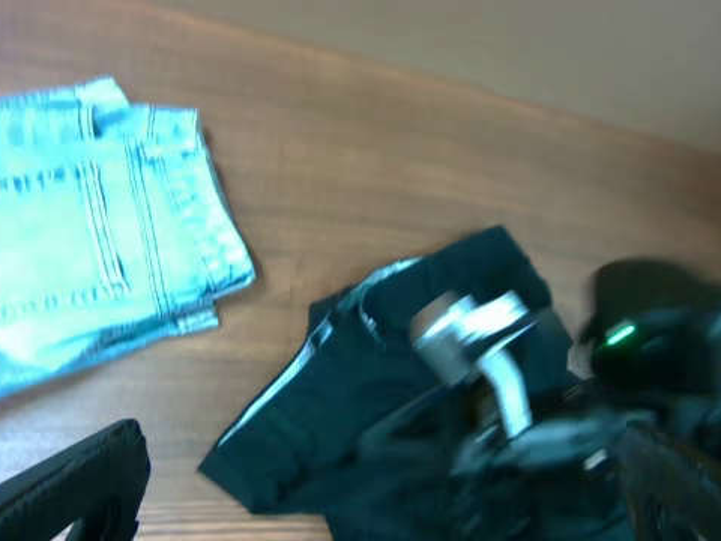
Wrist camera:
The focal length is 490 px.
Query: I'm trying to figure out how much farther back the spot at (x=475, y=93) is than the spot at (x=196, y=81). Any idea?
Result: About 12.1 centimeters
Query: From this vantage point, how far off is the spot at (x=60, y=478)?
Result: About 7.3 centimeters
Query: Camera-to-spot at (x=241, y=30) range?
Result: About 56.8 centimeters
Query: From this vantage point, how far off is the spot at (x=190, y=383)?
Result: About 42.5 centimeters
